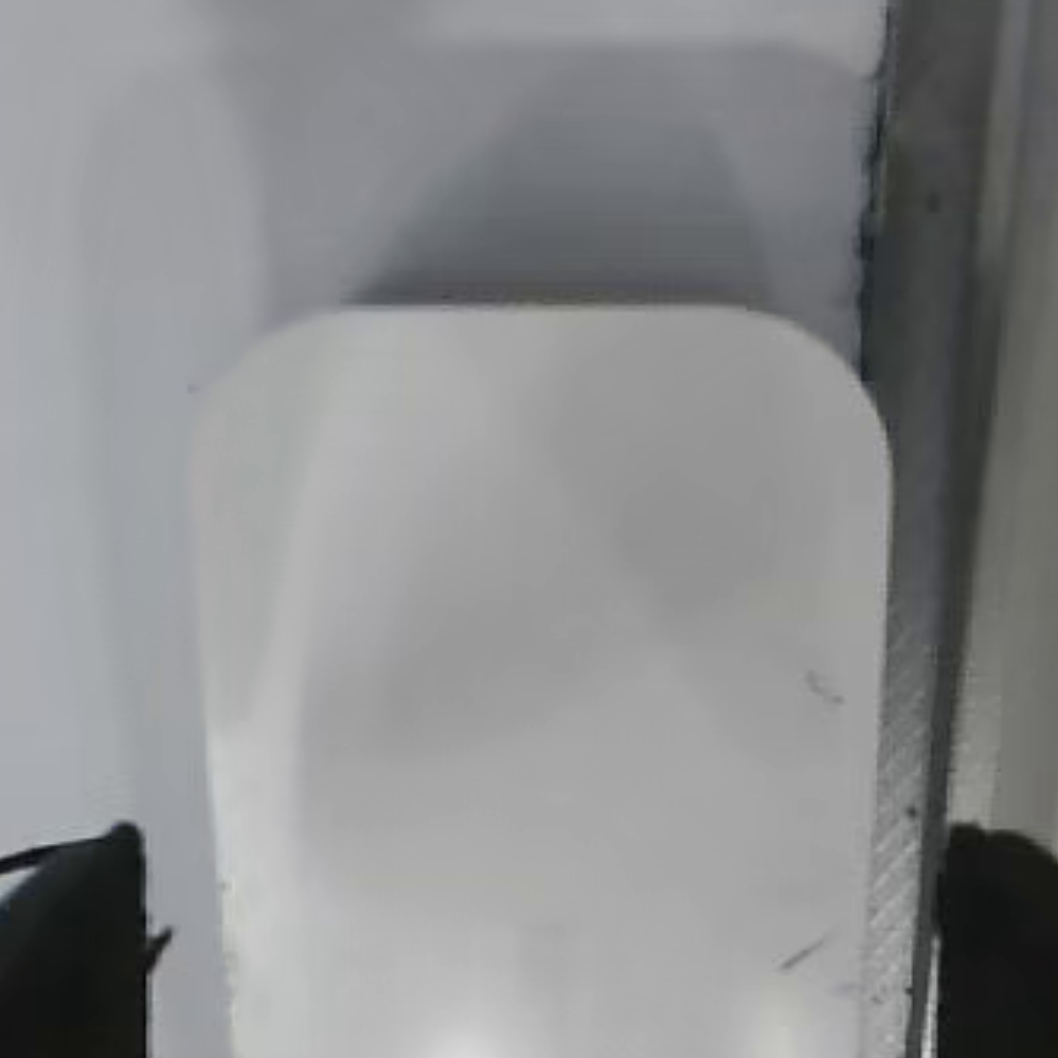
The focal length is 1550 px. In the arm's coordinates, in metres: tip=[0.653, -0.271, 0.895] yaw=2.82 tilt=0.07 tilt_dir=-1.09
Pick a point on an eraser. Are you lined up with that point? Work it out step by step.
Eraser: pixel (544, 961)
Going straight down, the gripper lands at: (542, 789)
Offset right in the image ≈ 0.001 m
Offset up in the image ≈ -0.018 m
Image right, in the arm's axes = (cos(yaw), sin(yaw)) = (cos(2.82), sin(2.82)) = (-0.949, 0.316)
Image up, in the arm's axes = (-sin(yaw), cos(yaw)) = (-0.316, -0.949)
Move = offset right × image right + offset up × image up = 0.001 × (-0.949, 0.316) + (-0.018) × (-0.316, -0.949) = (0.005, 0.017) m
New position = tip + move = (0.653, -0.271) + (0.005, 0.017) = (0.658, -0.254) m
Distance to move = √(0.005² + 0.017²) = 0.018 m
Lined up (within 0.02 m)? 0.018 < 0.02, so yes
